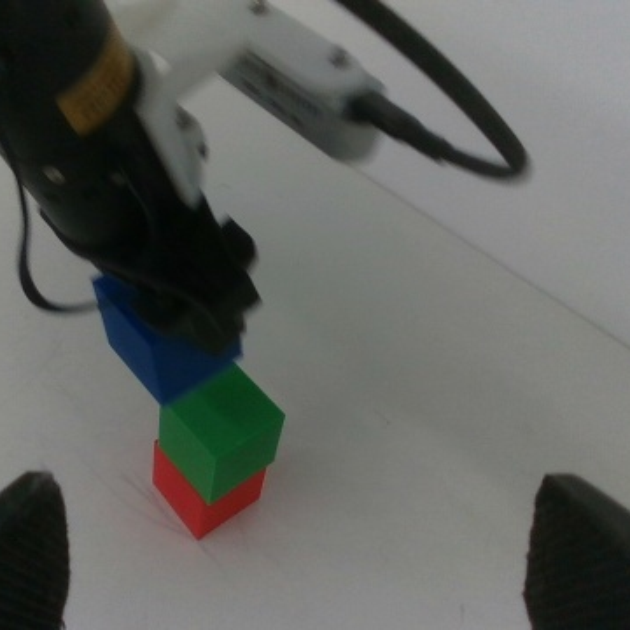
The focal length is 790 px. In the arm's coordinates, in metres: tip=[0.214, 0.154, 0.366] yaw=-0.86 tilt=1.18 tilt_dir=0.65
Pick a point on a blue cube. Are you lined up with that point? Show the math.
Blue cube: pixel (158, 343)
Where the gripper would land if lowered vertically: below the image
Error right in the image ≈ -0.032 m
Error up in the image ≈ 0.174 m
Image right, in the arm's axes = (cos(yaw), sin(yaw)) = (cos(-0.86), sin(-0.86)) = (0.652, -0.758)
Image up, in the arm's axes = (-sin(yaw), cos(yaw)) = (0.758, 0.652)
Move = error right · image right + error up · image up = -0.032 · (0.652, -0.758) + 0.174 · (0.758, 0.652) = (0.111, 0.138) m
Target = tip + move = (0.214, 0.154) + (0.111, 0.138) = (0.325, 0.292) m
Length of the move = √(0.111² + 0.138²) = 0.177 m
Lined up (within 0.02 m)? 0.177 ≥ 0.02, so no
